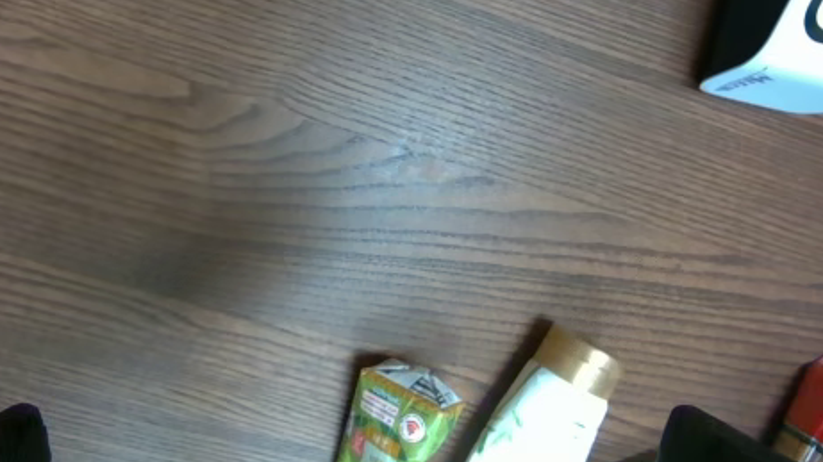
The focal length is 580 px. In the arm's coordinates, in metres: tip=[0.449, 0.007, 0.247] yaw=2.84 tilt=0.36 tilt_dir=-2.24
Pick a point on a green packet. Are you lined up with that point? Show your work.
Green packet: at (406, 407)
Where the gripper would land: (283, 241)
Error right in the picture ≈ 0.063 m
Error up in the picture ≈ -0.083 m
Picture right, in the arm's axes = (cos(yaw), sin(yaw)) = (cos(2.84), sin(2.84)) = (-0.955, 0.297)
Picture up, in the arm's axes = (-sin(yaw), cos(yaw)) = (-0.297, -0.955)
Move = error right × picture right + error up × picture up = 0.063 × (-0.955, 0.297) + (-0.083) × (-0.297, -0.955) = (-0.036, 0.098) m
New position = tip + move = (0.449, 0.007) + (-0.036, 0.098) = (0.413, 0.105) m
Distance to move = √((-0.036)² + 0.098²) = 0.104 m
Lined up (within 0.02 m)? 0.104 ≥ 0.02, so no
